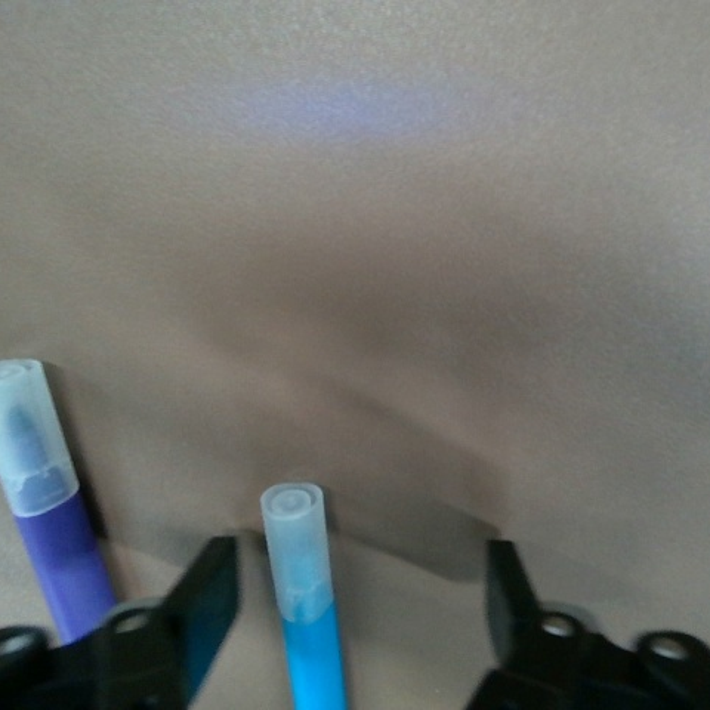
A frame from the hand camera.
### Give me the fingertip distance to the purple marker near (8, 391). (in centimetres)
10.2

